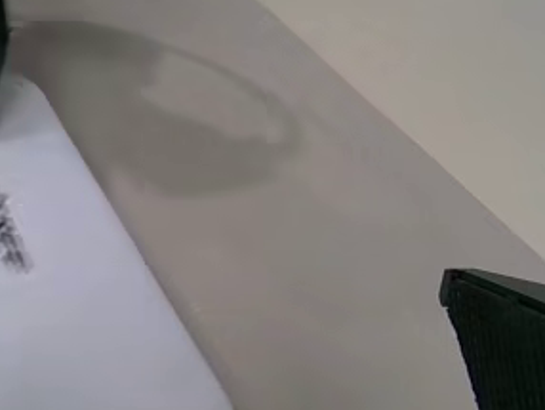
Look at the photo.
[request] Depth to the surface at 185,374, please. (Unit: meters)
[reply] Roughly 0.198 meters.
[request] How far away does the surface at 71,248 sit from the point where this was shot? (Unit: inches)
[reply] Roughly 8.9 inches.
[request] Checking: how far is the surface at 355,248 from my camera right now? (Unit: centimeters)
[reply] Roughly 29.0 centimeters.
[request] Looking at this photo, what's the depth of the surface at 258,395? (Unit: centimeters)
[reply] Roughly 22.4 centimeters.
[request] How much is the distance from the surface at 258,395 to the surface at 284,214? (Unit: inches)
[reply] Roughly 3.6 inches.
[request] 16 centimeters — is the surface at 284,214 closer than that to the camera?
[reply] No.
